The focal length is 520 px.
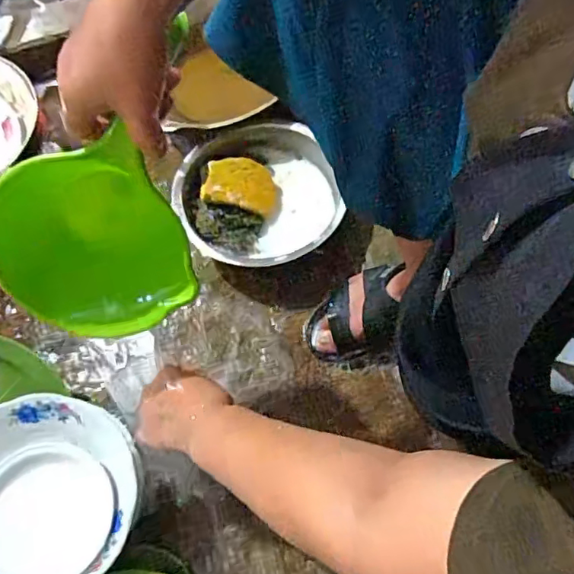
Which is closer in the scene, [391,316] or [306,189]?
[391,316]

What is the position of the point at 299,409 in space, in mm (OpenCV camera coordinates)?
(18, 162, 672)

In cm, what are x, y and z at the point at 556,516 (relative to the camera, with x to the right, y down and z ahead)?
(9.8, 8.4, 18.1)

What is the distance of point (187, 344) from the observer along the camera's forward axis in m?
0.718

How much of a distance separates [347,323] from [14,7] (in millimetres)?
914

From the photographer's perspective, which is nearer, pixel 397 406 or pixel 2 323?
pixel 397 406

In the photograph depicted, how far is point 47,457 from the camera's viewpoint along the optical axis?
1.813ft

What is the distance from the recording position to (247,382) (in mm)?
688

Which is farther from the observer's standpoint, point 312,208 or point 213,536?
point 312,208

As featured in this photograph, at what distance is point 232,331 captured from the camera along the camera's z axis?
0.725m

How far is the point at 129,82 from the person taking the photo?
357 millimetres

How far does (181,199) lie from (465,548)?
64.8 centimetres

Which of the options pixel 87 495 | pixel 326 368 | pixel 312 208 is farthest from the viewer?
pixel 312 208

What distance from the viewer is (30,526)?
52.3 centimetres

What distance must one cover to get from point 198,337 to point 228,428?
0.971 feet

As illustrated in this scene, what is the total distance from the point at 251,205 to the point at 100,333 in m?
0.331

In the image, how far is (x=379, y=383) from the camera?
67.4cm

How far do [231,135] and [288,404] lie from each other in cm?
41.6

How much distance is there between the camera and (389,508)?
11.03 inches

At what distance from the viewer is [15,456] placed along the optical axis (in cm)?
54.8

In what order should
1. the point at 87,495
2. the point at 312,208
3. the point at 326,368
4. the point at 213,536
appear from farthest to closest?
1. the point at 312,208
2. the point at 326,368
3. the point at 213,536
4. the point at 87,495

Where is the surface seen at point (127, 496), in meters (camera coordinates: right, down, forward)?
(-0.164, 0.219, 0.534)
